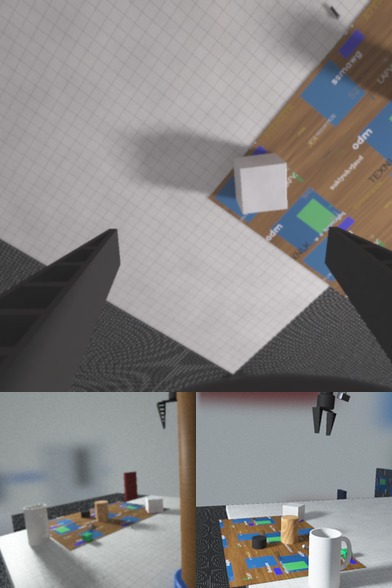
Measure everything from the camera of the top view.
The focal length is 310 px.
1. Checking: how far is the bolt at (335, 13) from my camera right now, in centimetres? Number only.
40.5
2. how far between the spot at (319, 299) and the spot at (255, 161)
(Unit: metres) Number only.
1.433
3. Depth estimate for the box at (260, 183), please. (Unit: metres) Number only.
0.423
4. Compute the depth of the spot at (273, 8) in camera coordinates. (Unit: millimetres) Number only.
405
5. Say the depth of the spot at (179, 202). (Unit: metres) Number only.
0.494
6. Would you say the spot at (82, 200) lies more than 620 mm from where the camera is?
No
